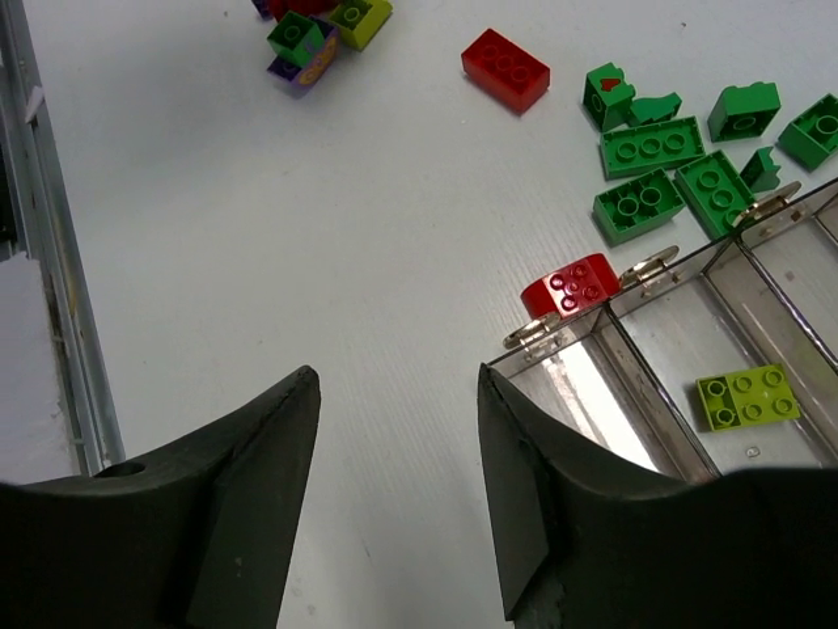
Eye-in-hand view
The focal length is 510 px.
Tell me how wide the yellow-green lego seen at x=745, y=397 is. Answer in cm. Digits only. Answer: 3.1
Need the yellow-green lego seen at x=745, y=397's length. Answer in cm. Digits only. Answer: 5.0
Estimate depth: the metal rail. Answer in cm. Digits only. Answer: 46.2
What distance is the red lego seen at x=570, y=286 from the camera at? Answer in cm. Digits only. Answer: 33.4
